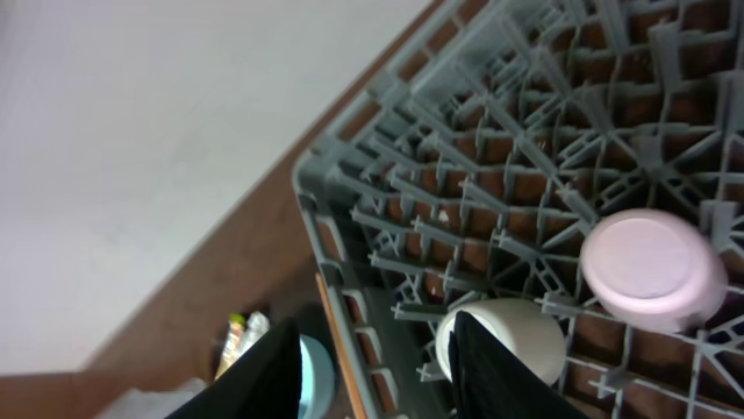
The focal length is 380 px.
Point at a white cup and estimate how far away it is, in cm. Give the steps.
Position in the image: (652, 265)
Edge pixels: (612, 313), (696, 229)
Span in the image = √((696 − 612)² + (313 − 229)²) = 119 px
Actual span ≈ 6.0 cm
Distance = focal length × actual span ÷ span in the image = 380 × 6.0 ÷ 119 = 19.2 cm
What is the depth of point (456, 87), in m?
0.42
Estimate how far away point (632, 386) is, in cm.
26.8
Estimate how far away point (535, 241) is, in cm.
33.3
